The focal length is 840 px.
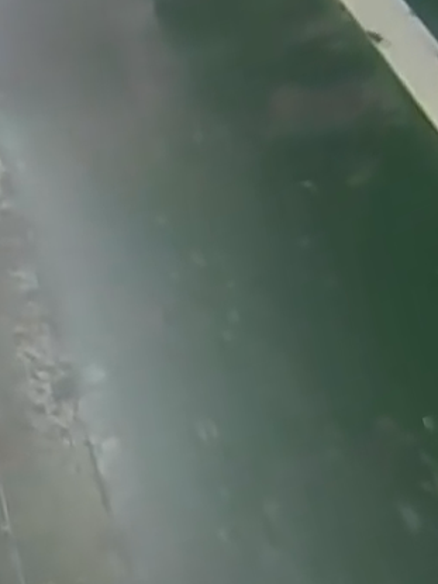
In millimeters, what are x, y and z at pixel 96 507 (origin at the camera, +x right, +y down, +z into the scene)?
(-53, 93, 365)

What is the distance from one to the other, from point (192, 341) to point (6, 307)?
0.093 metres

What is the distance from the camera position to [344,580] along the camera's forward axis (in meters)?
0.341

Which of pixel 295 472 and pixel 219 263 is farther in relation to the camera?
pixel 219 263

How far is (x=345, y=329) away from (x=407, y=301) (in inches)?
1.49

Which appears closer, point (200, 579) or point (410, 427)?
point (200, 579)

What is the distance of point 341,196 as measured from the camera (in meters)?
0.465

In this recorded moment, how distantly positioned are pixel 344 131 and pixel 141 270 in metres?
0.156

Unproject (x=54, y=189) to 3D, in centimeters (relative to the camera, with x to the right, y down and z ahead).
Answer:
(-9.1, -5.7, 46.9)

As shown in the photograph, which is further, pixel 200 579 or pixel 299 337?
pixel 299 337

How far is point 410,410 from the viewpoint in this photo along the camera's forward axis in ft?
1.258

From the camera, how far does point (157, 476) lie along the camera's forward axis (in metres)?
0.370

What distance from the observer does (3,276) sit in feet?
1.413

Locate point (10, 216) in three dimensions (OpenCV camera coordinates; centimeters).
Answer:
(-11.3, -4.1, 45.9)

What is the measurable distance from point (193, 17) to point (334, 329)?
259 mm

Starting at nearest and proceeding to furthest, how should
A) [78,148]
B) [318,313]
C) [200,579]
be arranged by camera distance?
[200,579], [318,313], [78,148]

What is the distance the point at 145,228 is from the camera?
44.7cm

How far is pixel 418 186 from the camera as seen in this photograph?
46.7 centimetres

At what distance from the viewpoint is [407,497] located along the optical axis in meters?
0.359

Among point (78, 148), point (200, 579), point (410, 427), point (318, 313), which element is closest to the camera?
point (200, 579)

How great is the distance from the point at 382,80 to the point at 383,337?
0.196m

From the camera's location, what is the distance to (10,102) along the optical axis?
1.687ft

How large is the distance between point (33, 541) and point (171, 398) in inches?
3.39
